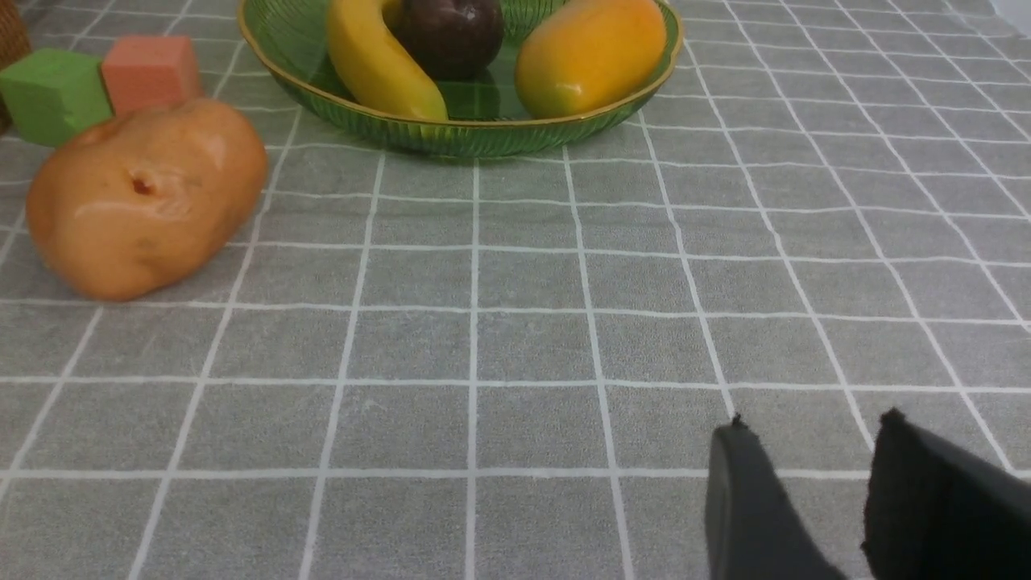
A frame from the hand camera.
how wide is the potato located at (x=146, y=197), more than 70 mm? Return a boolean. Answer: True
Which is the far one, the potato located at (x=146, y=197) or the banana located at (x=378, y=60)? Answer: The banana
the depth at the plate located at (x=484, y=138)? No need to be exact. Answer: 14 in
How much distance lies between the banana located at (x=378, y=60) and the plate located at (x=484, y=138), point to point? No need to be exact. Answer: 3 in
